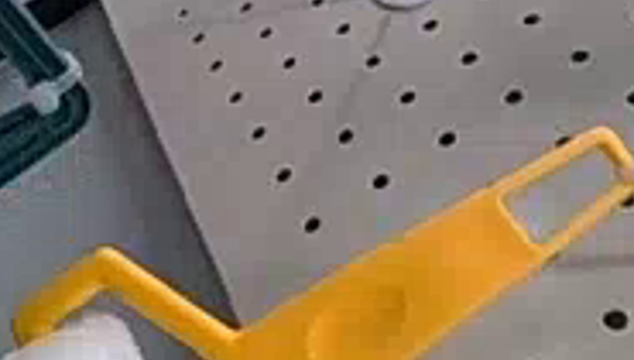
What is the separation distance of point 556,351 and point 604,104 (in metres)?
0.091

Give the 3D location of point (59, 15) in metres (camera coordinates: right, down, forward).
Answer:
(-0.176, -0.112, 0.486)

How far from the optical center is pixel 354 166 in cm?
28.2

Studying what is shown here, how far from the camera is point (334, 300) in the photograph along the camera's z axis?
0.518 ft

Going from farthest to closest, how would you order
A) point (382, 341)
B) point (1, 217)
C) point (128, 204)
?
point (1, 217), point (128, 204), point (382, 341)

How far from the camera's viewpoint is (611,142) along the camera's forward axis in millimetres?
164

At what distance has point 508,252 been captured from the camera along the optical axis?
6.21 inches

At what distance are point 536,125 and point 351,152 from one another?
0.068m

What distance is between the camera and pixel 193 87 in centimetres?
34.8

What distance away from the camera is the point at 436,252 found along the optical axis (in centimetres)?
15.8

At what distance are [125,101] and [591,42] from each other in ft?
0.801

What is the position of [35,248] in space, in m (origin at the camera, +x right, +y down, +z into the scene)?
(-0.139, 0.034, 0.361)

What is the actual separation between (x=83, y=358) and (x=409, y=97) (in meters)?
0.180

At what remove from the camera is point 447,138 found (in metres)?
0.278

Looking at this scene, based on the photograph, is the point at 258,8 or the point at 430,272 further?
the point at 258,8

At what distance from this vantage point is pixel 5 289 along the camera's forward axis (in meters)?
0.351

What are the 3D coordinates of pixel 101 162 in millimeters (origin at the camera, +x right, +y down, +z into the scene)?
(-114, -9, 382)

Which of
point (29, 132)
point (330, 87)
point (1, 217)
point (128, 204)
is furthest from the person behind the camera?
point (1, 217)

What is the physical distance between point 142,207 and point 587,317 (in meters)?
0.207

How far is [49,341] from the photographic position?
0.510 feet

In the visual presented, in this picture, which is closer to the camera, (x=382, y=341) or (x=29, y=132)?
(x=382, y=341)

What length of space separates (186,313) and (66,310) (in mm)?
30
